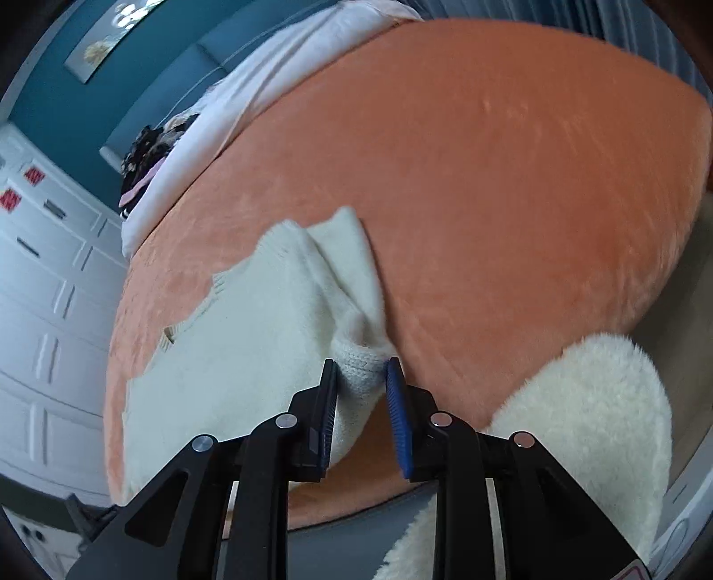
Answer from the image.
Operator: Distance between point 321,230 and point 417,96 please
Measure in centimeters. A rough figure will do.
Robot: 29 cm
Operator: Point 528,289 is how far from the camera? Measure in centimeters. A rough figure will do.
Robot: 16 cm
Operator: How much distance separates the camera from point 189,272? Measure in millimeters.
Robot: 431 mm
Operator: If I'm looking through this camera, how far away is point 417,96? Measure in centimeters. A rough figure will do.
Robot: 34 cm
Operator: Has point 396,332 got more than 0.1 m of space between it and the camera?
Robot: yes
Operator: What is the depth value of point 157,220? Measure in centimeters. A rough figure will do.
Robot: 83 cm
